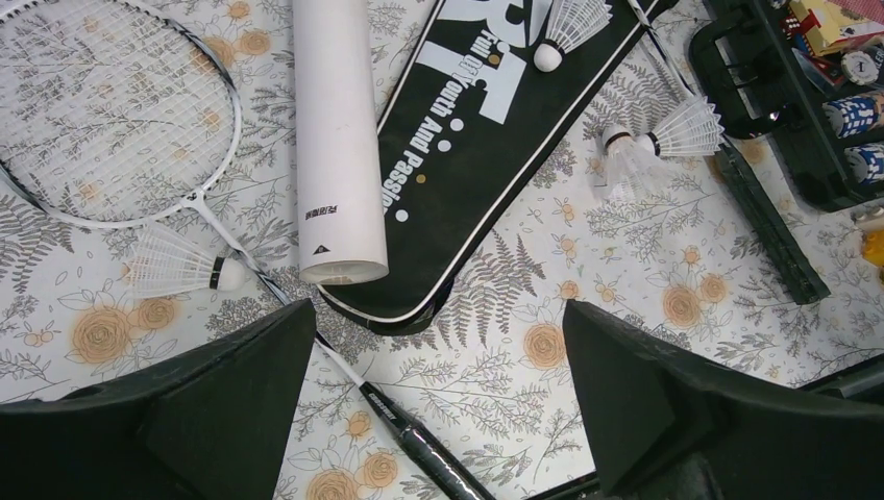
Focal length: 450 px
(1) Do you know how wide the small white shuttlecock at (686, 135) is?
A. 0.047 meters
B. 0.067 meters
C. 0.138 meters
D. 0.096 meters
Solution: B
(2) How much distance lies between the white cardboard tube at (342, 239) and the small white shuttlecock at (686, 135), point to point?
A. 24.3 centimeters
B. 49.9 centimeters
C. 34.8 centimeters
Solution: C
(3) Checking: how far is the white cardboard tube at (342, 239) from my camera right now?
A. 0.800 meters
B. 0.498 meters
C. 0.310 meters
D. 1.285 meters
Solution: C
